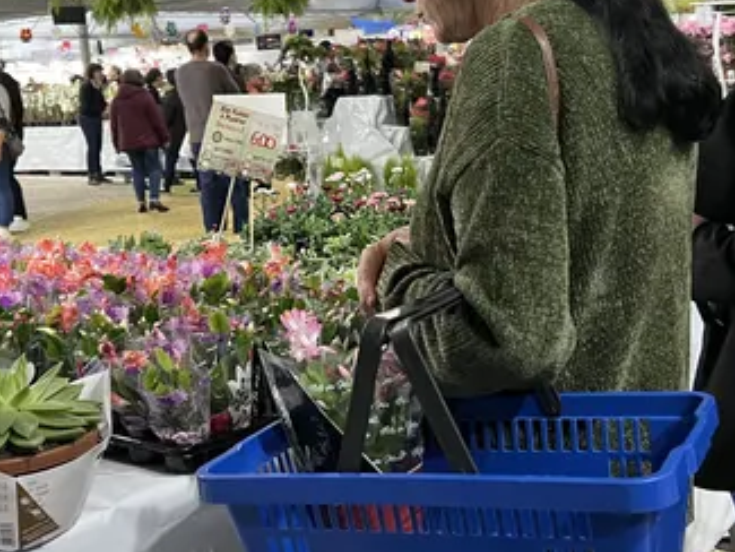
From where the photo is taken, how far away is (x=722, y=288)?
1.54m

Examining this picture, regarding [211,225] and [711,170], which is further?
[211,225]

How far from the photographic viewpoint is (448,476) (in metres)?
1.14

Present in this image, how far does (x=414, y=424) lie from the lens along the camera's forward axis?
145 cm

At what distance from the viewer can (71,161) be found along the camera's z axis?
1641cm

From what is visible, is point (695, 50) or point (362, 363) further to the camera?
point (695, 50)

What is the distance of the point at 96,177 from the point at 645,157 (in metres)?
13.1

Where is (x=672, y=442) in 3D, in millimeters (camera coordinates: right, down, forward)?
(345, 188, 1401)

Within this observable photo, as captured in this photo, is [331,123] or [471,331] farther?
[331,123]

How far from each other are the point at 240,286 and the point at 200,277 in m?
0.07

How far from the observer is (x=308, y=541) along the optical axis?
125 cm

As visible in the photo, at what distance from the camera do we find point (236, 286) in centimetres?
200

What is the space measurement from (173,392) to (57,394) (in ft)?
0.60

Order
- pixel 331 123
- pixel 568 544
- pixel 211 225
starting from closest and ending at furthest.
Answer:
pixel 568 544 < pixel 331 123 < pixel 211 225

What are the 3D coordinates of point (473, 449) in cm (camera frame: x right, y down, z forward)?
(13, 22, 154)

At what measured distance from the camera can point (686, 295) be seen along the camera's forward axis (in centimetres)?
153

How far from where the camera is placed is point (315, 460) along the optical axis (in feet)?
4.50

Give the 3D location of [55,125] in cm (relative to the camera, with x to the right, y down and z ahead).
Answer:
(-446, -215, 1757)

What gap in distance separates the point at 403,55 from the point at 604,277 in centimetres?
624

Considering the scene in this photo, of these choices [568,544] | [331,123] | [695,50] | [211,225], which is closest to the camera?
[568,544]

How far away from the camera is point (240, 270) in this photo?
6.85 feet

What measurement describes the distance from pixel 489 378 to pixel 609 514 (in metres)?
0.25

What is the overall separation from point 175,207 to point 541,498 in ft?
31.9
